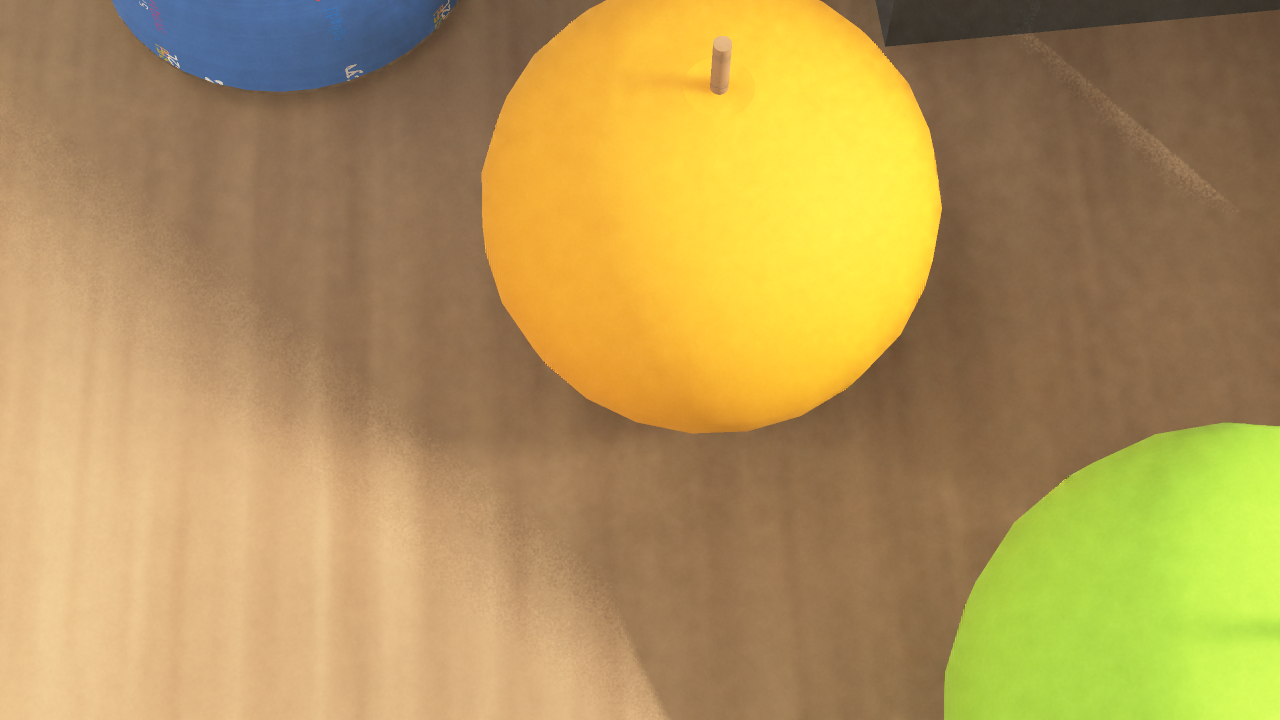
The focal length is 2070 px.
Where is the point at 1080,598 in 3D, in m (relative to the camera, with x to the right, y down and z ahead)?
(0.053, 0.029, 0.248)

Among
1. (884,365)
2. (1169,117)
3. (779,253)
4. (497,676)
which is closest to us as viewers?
(779,253)

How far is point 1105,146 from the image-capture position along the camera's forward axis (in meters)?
0.350

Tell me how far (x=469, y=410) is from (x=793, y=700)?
0.069 m

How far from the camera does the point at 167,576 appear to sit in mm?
314

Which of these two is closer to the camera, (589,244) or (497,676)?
(589,244)

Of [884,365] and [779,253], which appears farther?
[884,365]

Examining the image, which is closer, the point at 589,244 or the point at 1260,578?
the point at 1260,578

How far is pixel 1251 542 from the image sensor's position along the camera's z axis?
24.3cm

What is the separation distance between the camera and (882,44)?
35.9 cm

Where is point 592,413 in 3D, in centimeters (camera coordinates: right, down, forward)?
(-0.8, 0.8, 32.7)

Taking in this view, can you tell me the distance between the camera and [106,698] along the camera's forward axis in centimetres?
30.6

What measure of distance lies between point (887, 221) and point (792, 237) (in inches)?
0.62

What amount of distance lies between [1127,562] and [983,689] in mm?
25

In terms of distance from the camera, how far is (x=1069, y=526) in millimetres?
257

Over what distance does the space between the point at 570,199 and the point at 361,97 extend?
0.084 metres

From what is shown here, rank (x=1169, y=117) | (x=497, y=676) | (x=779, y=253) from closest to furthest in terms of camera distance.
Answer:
1. (x=779, y=253)
2. (x=497, y=676)
3. (x=1169, y=117)

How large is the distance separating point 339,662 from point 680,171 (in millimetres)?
92

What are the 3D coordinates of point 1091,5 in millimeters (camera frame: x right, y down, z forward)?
(78, -61, 355)

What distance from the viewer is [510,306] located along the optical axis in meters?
0.301

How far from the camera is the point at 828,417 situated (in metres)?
0.327

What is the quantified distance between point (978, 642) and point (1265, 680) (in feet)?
0.125

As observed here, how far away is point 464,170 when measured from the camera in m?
0.347
